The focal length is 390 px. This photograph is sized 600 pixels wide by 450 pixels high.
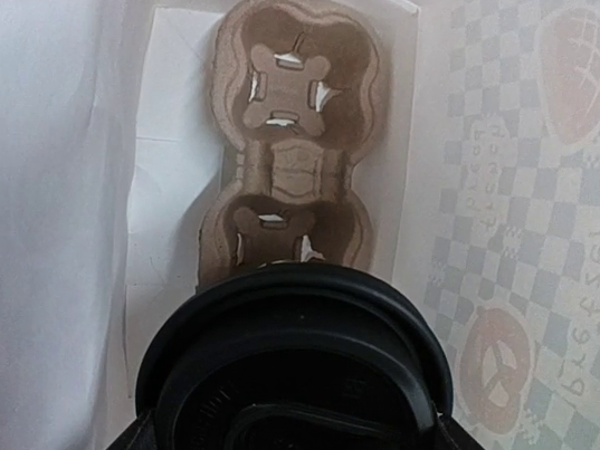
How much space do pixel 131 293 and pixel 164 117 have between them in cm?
11.8

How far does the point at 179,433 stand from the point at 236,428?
0.048 ft

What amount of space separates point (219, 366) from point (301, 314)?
21 mm

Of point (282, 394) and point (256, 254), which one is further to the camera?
point (256, 254)

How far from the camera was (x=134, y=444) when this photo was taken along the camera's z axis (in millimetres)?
69

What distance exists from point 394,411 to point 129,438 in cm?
6.1

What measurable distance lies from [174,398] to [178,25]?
0.776 ft

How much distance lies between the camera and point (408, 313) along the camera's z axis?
91 millimetres

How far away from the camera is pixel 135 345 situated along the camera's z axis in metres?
0.24

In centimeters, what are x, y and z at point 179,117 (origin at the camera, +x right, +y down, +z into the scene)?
(-8.1, -7.3, 24.6)

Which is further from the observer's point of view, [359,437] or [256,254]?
[256,254]

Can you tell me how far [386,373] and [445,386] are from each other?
2.7 cm

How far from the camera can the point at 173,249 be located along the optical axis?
10.27 inches

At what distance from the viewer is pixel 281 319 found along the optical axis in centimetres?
8.1

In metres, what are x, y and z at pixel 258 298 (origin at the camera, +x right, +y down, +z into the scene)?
(-0.010, 0.017, 0.089)

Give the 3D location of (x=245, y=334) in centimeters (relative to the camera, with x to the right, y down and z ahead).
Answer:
(-1.1, 2.3, 7.9)

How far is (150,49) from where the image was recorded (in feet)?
0.71

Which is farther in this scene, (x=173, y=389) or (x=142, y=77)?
(x=142, y=77)

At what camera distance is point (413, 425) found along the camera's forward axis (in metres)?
0.08

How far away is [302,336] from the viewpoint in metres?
0.08

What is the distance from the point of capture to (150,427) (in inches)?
3.08
